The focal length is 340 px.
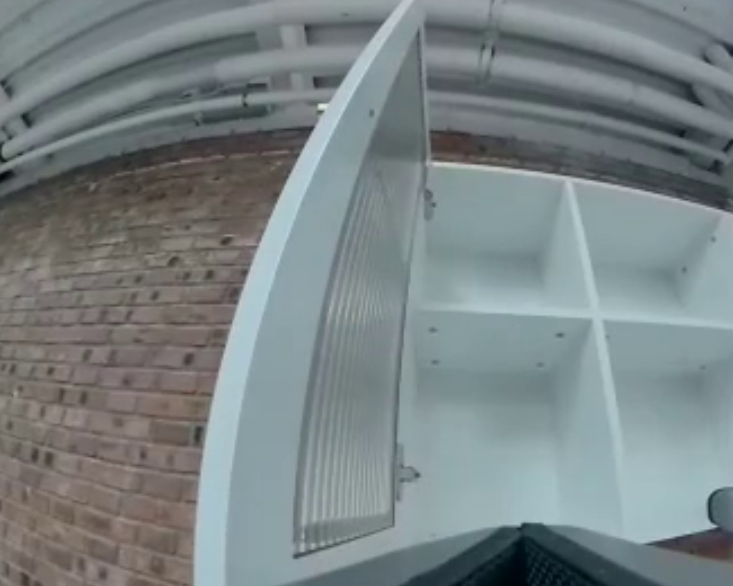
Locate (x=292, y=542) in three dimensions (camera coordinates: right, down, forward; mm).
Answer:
(-40, 103, 132)

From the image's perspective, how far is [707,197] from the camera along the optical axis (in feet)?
2.973

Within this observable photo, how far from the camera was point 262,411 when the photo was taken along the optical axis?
0.431 feet

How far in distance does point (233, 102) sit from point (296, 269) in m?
1.358

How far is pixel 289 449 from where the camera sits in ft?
0.479

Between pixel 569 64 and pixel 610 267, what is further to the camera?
pixel 569 64

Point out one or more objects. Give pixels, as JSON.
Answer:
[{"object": "door", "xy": [350, 359]}]

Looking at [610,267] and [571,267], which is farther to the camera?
[610,267]

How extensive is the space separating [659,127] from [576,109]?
441 millimetres

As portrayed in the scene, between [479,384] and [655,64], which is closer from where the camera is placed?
[479,384]

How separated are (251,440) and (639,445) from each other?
0.694 meters

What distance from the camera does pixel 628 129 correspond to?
36.92 inches

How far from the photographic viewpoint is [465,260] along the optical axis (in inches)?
30.11

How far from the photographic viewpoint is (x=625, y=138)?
108.4cm

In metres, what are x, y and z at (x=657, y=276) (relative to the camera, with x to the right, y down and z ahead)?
(0.725, -0.073, 0.660)

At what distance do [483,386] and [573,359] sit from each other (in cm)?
19.1

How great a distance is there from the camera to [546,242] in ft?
2.228

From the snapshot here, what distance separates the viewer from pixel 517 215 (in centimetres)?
66.0
